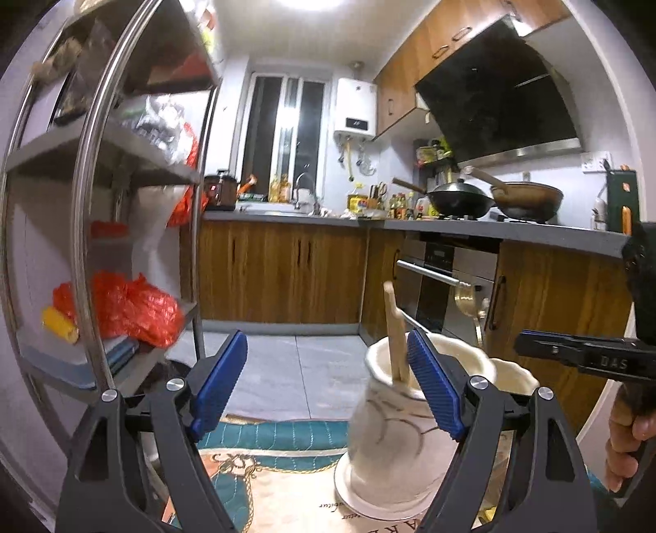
sensor-to-point at (259,481) distance (centimeters):
16.3
the cloth at (265,463) observed depth (centimeters):
18.5
3D distance between the cloth at (265,463) and the point at (465,247) (centimeters):
78.4
farther target (the point at (512,153), the point at (347,174)):
point at (347,174)
camera proximity the point at (290,385) vs the point at (336,142):
point at (290,385)
the point at (465,247) depth estimate (centimeters):
72.2
